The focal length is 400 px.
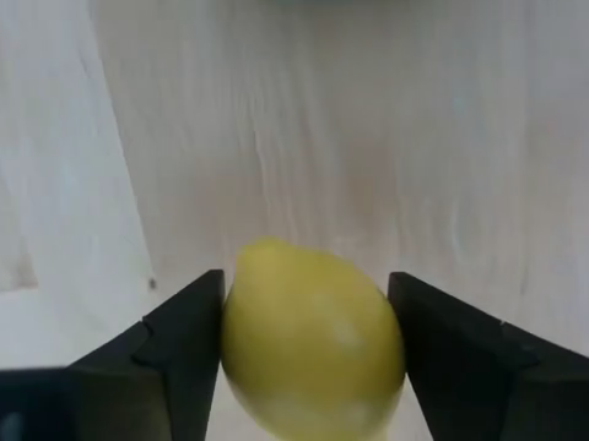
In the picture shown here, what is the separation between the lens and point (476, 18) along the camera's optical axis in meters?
0.13

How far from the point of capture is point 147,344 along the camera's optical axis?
6.5cm

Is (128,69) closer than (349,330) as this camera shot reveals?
No

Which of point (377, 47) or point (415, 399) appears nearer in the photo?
point (377, 47)

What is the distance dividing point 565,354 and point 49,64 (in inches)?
6.35

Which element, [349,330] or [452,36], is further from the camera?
[452,36]

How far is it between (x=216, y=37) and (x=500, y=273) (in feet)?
0.43

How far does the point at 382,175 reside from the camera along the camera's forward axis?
0.464 feet

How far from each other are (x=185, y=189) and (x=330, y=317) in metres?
0.08

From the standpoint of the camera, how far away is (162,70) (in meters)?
0.13

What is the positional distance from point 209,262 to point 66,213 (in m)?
0.06

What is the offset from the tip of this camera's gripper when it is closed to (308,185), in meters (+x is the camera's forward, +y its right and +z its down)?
(0.032, -0.001, -0.033)

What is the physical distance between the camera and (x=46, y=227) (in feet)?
0.47

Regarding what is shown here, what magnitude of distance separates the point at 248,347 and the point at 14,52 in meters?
0.13

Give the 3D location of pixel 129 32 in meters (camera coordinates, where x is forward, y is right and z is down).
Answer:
(0.129, -0.055, -0.062)

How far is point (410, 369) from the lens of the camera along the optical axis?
3.82 inches

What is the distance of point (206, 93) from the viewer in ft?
0.44

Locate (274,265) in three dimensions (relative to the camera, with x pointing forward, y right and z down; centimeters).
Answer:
(9.5, -0.5, 1.1)

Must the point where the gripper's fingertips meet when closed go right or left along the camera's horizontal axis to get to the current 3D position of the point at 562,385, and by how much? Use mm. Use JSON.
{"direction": "right", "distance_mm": 30}

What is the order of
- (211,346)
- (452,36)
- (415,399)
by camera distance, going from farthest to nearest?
1. (415,399)
2. (452,36)
3. (211,346)

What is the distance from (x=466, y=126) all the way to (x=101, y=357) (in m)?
0.13

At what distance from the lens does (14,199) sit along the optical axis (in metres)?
0.14

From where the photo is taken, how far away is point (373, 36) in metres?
0.13

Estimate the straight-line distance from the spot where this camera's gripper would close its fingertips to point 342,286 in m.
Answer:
0.02

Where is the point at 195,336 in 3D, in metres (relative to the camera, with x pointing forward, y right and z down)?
(0.075, -0.019, 0.022)

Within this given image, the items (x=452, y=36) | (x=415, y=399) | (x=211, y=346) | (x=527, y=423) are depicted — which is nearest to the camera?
(x=527, y=423)

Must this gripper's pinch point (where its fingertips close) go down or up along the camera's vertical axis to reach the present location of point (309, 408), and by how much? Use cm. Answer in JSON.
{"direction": "down", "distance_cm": 2.0}
